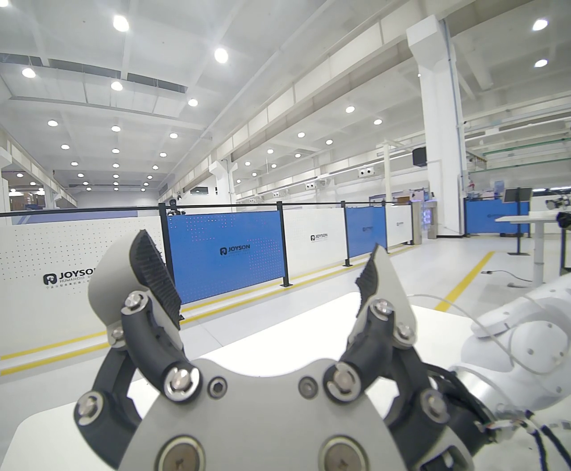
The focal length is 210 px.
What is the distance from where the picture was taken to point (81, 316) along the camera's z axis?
1747 millimetres

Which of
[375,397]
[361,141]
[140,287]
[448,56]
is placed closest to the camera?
[140,287]

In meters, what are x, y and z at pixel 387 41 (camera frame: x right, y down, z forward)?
(2.672, -4.463, 4.504)

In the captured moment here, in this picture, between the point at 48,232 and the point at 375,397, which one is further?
the point at 48,232

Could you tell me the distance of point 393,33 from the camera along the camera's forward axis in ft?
14.583

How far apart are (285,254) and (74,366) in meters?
2.380

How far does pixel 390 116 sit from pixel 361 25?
3.267 metres

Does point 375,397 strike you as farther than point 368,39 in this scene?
No

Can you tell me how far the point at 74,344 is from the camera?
5.563 feet

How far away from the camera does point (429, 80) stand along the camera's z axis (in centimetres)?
474.3

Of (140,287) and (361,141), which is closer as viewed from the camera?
(140,287)

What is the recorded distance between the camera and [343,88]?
581.1cm

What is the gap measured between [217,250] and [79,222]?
1.249 meters

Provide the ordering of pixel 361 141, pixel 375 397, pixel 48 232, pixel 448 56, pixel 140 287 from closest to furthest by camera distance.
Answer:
1. pixel 140 287
2. pixel 375 397
3. pixel 48 232
4. pixel 448 56
5. pixel 361 141

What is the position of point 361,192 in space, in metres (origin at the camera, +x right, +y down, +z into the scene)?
(3.284, -1.644, 7.627)

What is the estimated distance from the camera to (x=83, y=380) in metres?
1.332

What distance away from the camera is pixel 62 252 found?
1.651 m

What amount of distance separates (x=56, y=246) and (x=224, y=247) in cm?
146.6

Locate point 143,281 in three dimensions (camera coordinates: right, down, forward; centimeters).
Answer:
(-6.3, 2.2, 10.5)

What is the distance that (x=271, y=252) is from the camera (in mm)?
2873

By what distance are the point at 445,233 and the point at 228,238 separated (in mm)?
5953

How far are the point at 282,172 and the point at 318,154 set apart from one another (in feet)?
5.310

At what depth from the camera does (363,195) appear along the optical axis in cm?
756.2
